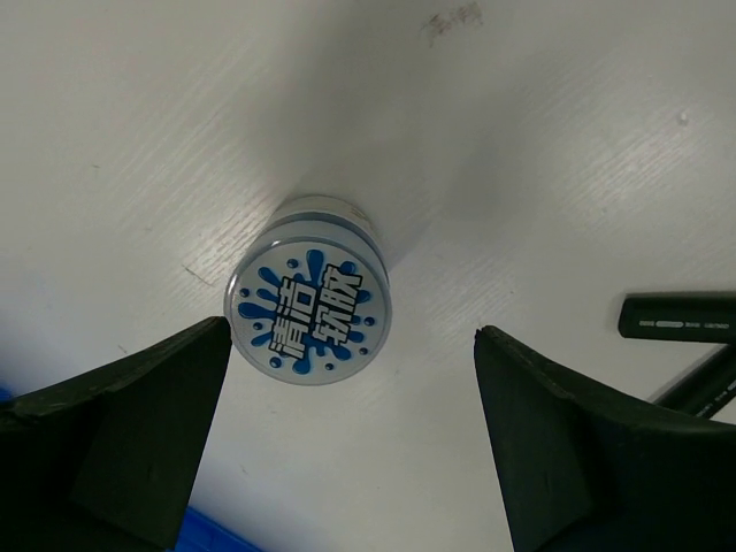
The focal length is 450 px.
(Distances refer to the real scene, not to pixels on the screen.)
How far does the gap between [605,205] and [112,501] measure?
23.9 cm

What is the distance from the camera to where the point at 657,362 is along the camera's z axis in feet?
0.879

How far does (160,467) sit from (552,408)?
86mm

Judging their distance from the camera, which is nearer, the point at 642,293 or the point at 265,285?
the point at 265,285

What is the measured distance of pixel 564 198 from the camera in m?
0.229

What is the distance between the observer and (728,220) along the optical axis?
23.6cm

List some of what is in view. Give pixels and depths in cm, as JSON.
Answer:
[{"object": "cleaning gel jar", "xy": [308, 305], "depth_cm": 17.1}]

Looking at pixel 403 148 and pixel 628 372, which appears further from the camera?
pixel 628 372

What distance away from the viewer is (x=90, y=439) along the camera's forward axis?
0.075 meters

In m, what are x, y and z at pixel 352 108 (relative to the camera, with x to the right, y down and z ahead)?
(-0.007, -0.080, 0.209)

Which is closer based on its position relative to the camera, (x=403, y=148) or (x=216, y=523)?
(x=403, y=148)

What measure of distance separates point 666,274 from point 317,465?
0.770 feet

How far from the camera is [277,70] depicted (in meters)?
0.202

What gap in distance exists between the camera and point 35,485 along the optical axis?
2.46 inches

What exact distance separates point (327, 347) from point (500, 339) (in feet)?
0.245

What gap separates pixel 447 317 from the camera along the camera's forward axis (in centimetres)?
25.2

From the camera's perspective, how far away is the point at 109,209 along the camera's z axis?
0.730ft

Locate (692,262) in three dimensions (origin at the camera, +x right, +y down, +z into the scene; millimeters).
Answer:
(178, -10, 245)
